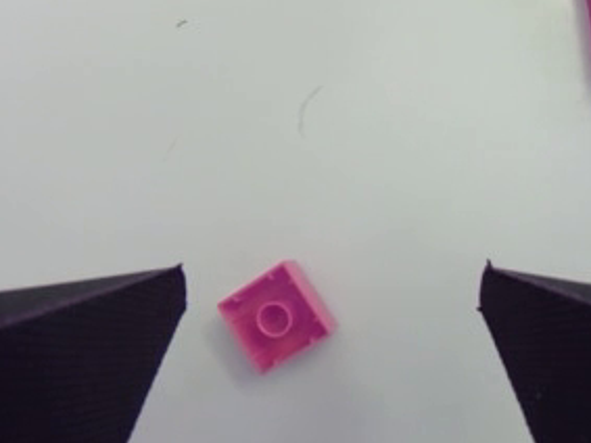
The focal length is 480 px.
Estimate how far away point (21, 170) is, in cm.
21.8
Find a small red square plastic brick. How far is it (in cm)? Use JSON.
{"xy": [278, 318], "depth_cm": 16.4}
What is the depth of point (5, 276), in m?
0.208
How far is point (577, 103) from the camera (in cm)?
18.0
